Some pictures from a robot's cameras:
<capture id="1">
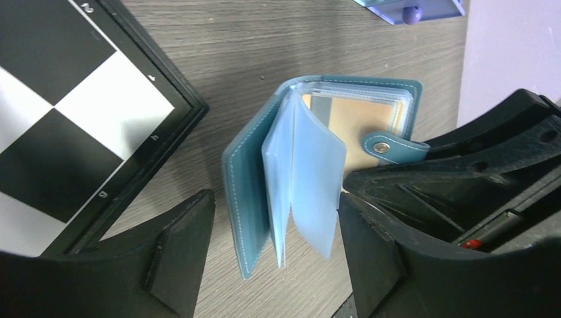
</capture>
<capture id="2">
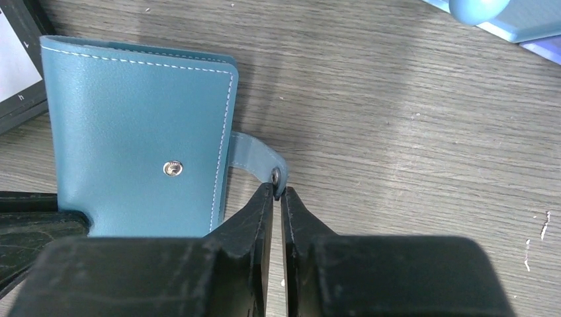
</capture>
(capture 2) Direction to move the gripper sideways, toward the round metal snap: left.
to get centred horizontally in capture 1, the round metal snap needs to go left.
